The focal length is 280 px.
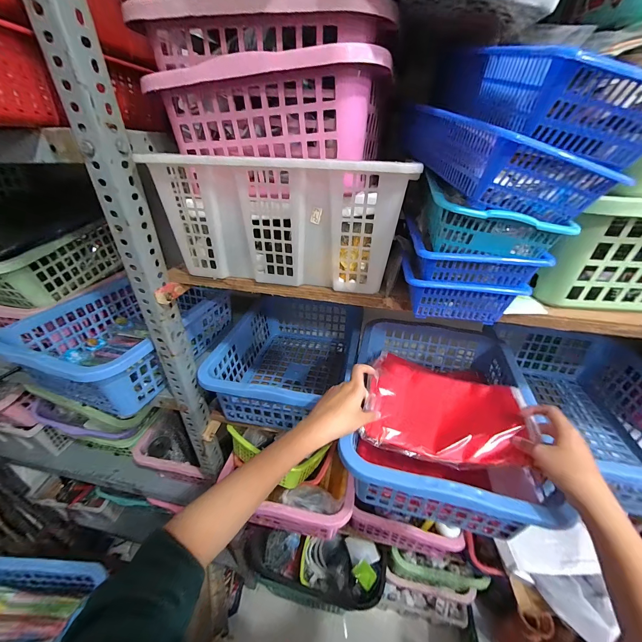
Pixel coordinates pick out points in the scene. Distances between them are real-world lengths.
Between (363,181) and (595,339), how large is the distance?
2.552 ft

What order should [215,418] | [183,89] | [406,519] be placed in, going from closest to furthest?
[183,89], [215,418], [406,519]

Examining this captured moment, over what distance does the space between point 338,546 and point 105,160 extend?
1.248m

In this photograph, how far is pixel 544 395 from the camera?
0.712 meters

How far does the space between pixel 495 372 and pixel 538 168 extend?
0.539 m

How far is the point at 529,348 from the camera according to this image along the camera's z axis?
2.473 feet

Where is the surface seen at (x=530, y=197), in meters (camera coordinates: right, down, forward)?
(0.182, -0.108, 0.246)

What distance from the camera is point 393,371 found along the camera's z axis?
1.796 feet

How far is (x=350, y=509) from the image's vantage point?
620 mm

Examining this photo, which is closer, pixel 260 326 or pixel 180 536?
pixel 180 536

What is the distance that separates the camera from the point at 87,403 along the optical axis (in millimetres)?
731

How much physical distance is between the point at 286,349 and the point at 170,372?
1.215 ft

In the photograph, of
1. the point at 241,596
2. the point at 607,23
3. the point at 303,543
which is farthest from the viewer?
the point at 241,596

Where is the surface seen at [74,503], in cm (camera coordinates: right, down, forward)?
(-100.2, 74.4, 115.3)

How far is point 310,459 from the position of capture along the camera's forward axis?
62.0 cm

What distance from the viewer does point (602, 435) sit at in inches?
24.67

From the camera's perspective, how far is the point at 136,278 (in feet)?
1.396

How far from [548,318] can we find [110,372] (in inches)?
25.69

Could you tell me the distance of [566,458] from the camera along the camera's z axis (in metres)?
0.327

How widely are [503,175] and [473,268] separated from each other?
9.5cm

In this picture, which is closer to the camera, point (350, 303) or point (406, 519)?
point (350, 303)

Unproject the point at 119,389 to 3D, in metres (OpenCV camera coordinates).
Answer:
(-0.362, 0.123, 0.510)

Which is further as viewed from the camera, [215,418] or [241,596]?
[241,596]
